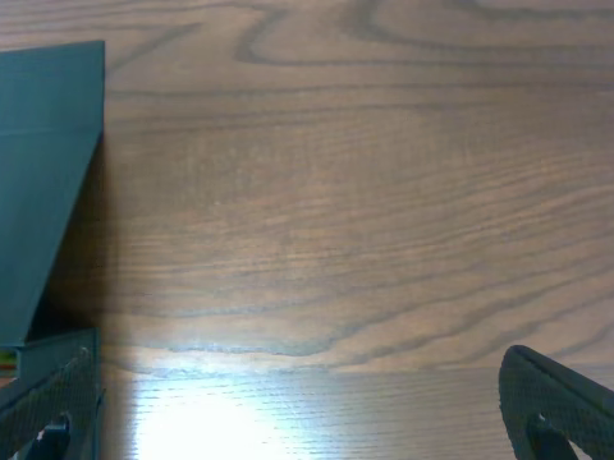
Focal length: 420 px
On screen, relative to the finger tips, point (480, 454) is lower.
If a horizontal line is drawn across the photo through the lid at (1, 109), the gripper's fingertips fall below it.
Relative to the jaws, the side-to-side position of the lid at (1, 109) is 25.8 centimetres to the left.
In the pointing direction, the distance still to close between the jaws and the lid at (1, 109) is 30.0 centimetres.
